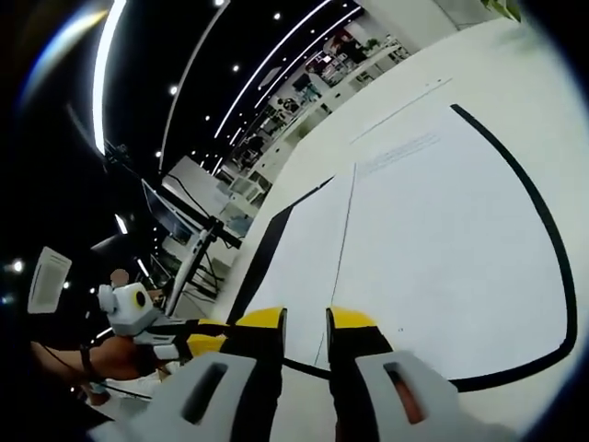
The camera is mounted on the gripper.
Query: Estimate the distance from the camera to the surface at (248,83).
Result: 4033 mm
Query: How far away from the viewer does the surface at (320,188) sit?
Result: 382 mm
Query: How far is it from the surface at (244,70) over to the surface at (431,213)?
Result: 5264 mm
